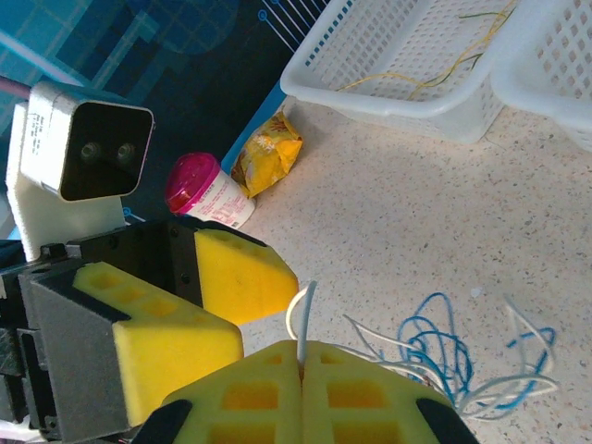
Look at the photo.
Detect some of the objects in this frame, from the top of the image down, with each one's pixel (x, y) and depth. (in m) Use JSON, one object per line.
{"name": "yellow wire", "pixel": [502, 15], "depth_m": 0.395}
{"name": "white plastic basket", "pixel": [351, 41], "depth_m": 0.466}
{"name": "white plastic basket", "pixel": [546, 67], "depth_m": 0.257}
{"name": "yellow snack bag", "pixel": [268, 155], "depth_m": 0.509}
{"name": "white cup with pink lid", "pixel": [197, 187], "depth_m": 0.469}
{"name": "blue cable", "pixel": [456, 375], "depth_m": 0.278}

